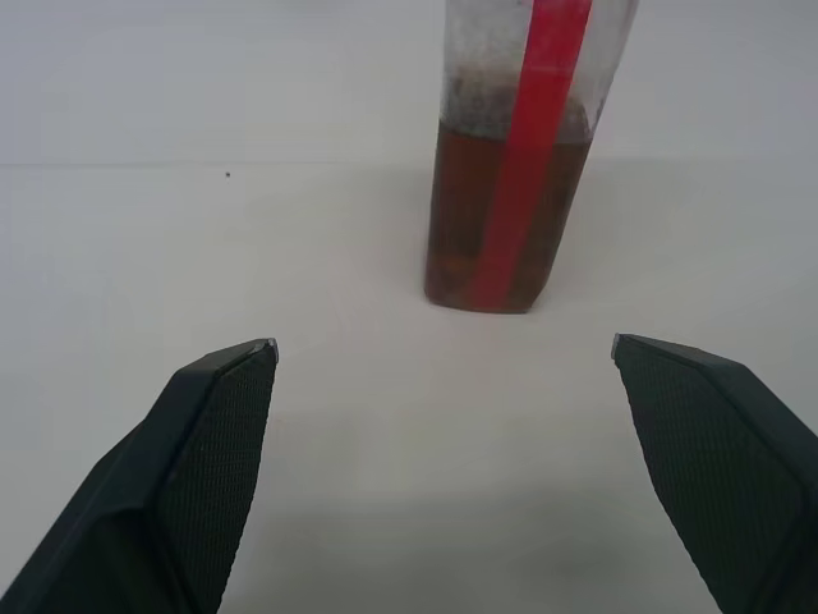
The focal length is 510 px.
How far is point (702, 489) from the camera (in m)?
0.074
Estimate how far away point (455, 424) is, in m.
0.143
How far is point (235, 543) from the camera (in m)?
0.077
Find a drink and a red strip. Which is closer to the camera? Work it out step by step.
Drink: pixel (469, 160), depth ≈ 13.8 cm
Red strip: pixel (557, 19), depth ≈ 11.3 cm
Comparison: 11.3 < 13.8
Answer: red strip
